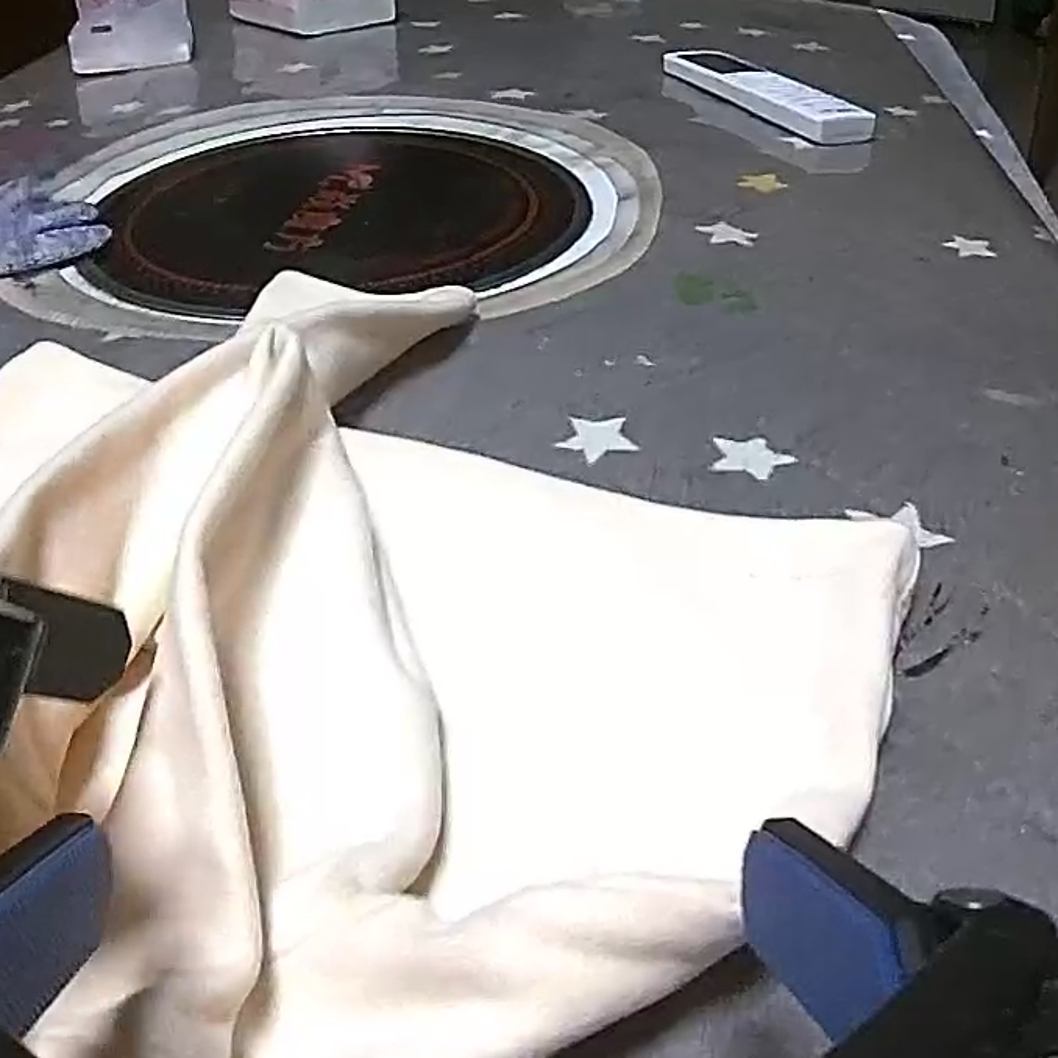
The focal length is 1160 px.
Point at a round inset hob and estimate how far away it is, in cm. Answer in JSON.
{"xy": [394, 206], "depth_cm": 51.9}
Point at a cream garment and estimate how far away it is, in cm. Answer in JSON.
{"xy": [428, 770], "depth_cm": 22.8}
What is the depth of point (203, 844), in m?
0.194
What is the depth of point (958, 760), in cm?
24.1
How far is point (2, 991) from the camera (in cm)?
9.3
